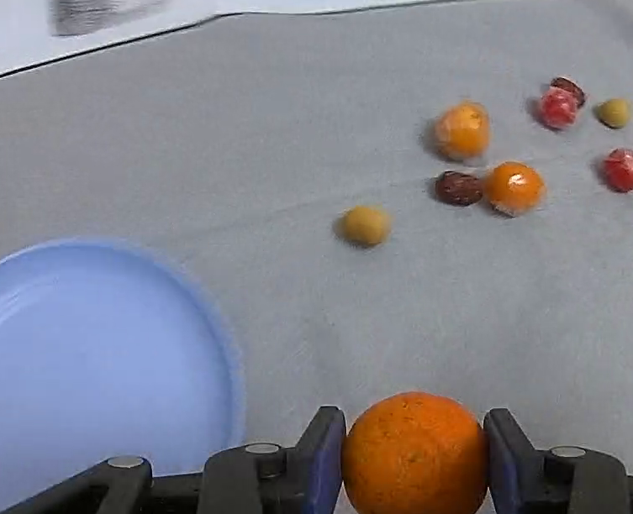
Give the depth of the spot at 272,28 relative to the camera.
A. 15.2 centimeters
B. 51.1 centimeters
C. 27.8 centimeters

B.

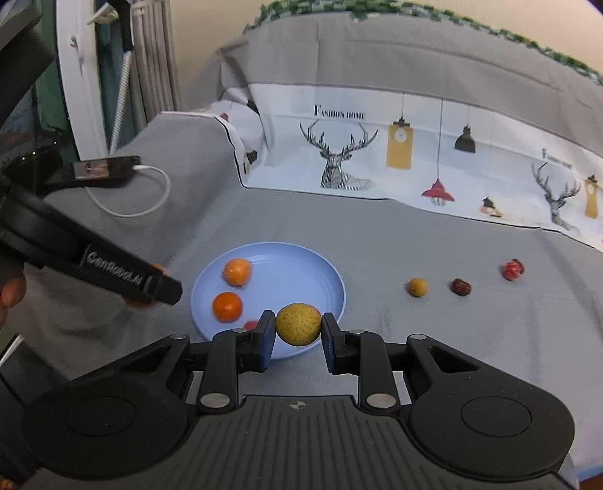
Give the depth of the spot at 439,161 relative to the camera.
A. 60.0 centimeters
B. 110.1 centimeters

A.

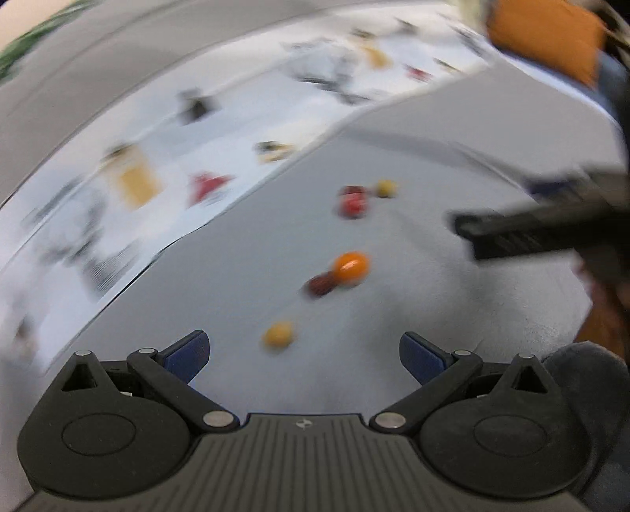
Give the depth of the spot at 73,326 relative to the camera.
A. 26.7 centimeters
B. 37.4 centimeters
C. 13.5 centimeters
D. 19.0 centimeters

B.

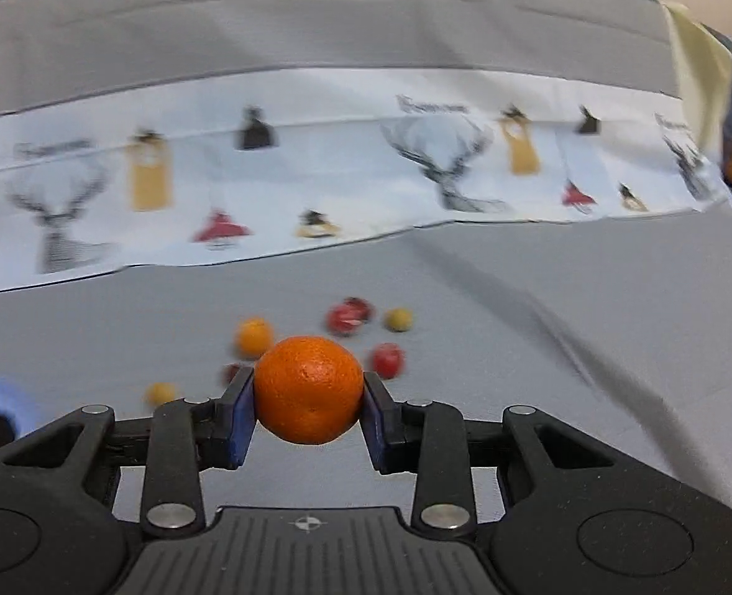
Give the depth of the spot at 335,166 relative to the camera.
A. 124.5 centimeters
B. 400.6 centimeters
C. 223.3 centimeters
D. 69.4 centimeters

D.

